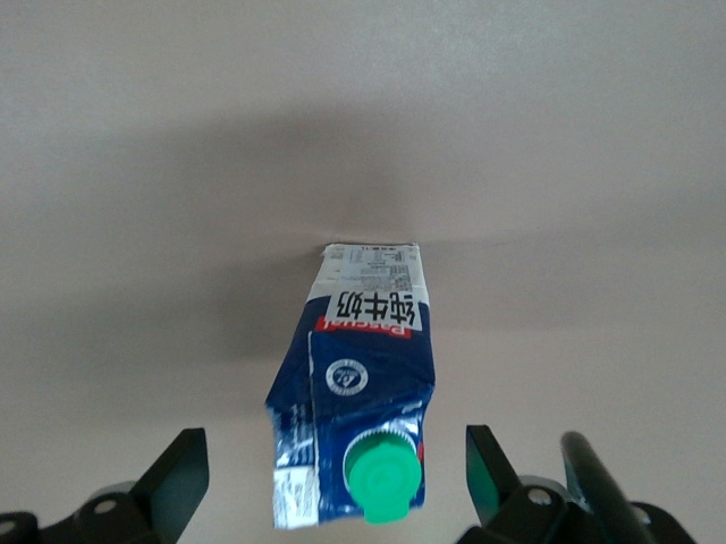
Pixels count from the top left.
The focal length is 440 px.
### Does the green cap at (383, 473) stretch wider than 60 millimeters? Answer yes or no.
no

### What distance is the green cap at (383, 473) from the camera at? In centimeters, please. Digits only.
17.4

